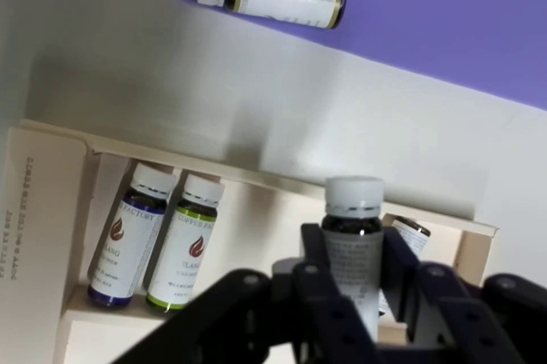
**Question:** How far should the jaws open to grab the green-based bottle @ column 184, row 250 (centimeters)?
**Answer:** about 2.2 centimeters

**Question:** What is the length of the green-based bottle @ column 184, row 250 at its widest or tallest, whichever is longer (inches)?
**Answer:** about 3.0 inches

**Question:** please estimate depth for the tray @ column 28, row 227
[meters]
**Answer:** about 0.203 meters

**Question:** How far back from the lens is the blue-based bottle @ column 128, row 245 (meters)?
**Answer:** about 0.220 meters

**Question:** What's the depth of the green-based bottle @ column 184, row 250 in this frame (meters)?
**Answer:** about 0.226 meters

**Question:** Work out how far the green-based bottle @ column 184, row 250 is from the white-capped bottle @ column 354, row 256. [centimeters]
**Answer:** about 10.7 centimeters

